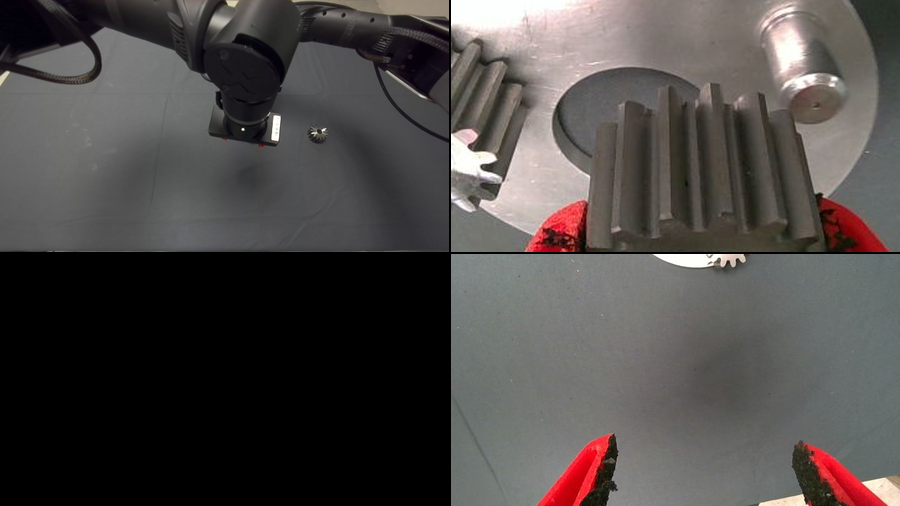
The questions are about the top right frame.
The bare pin located at [806, 68] has a width of 1.4cm.
A string stretched from the smaller gear located at [702, 183] to the bare pin located at [806, 68] would measure 3.9cm.
